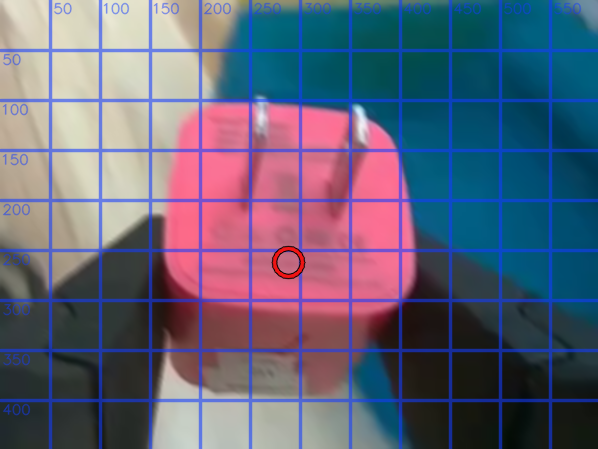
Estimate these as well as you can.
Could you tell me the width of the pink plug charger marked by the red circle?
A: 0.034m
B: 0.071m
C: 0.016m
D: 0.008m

A

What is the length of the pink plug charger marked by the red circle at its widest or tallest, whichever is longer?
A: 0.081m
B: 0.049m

B

